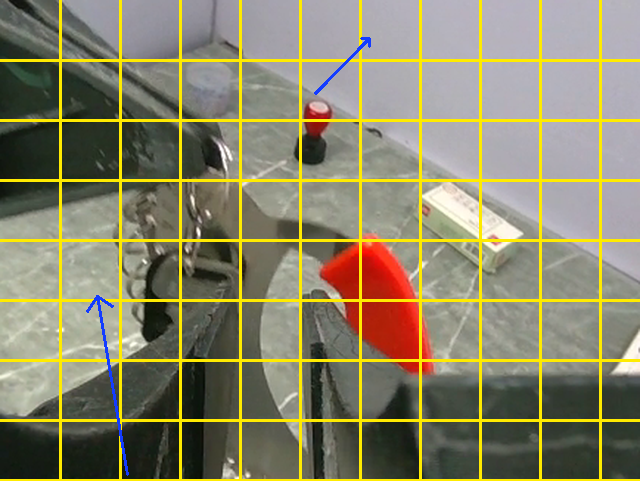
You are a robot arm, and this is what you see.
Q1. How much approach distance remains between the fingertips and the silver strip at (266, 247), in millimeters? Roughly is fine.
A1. 19 millimeters

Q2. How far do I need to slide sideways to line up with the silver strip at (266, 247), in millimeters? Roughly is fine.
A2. left: 4 millimeters

